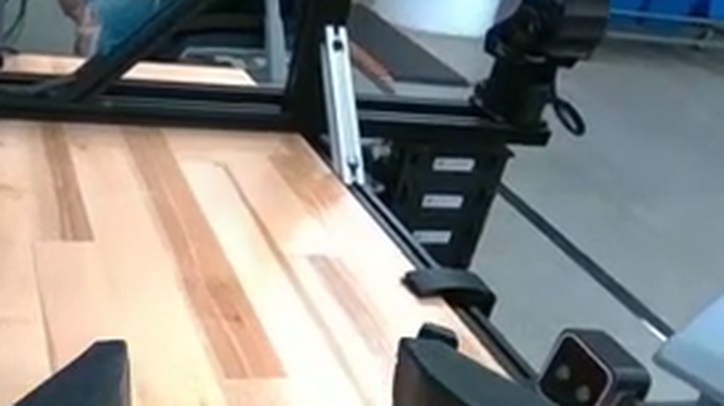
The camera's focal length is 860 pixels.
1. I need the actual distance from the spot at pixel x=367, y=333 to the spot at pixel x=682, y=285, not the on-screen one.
267 centimeters.
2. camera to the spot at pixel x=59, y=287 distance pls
51 centimeters.
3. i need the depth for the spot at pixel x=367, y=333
56 centimeters.
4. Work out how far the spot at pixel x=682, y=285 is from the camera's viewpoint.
302 centimeters.
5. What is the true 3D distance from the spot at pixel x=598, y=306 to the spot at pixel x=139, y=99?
224 centimeters.
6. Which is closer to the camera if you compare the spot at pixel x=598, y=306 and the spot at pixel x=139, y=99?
The spot at pixel x=139, y=99.
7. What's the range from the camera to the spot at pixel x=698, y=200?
380 centimeters.
